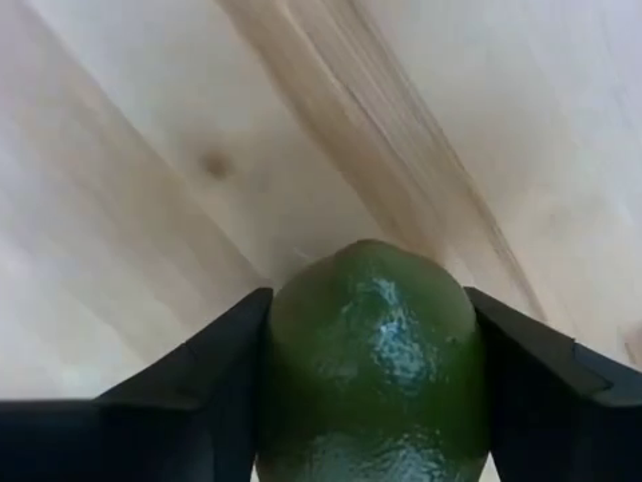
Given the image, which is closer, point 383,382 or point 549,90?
point 383,382

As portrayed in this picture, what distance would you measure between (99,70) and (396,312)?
0.270 feet

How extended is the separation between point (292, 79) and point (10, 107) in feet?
0.210

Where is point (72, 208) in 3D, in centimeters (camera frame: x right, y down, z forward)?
(-6.1, -0.8, 11.0)

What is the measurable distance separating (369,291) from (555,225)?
0.216ft

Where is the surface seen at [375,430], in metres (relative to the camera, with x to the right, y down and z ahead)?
(0.009, 0.032, 0.074)

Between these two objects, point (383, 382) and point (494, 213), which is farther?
point (494, 213)

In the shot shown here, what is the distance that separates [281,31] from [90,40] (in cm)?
4.1

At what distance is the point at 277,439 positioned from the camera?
0.081m

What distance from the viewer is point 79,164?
10.5 cm

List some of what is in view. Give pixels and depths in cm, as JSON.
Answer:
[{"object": "dark green fruit", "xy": [368, 355], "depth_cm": 7.6}]

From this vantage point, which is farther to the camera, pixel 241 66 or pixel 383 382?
pixel 241 66

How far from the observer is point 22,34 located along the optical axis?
3.69 inches

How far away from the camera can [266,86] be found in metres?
0.099

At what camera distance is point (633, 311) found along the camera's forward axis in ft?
0.415

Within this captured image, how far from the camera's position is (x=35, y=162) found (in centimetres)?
10.5

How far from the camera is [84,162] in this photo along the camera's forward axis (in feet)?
0.345

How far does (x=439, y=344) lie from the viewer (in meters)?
0.078
